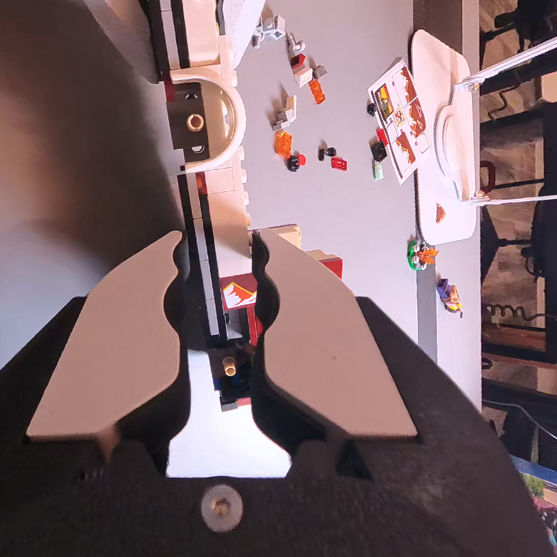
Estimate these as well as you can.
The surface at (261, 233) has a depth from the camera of 5 in.
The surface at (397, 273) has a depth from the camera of 15 in.
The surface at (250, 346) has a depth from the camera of 6 in.
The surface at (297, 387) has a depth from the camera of 3 in.
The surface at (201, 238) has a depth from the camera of 5 in.
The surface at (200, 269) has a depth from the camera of 5 in.
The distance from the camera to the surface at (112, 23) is 4 in.
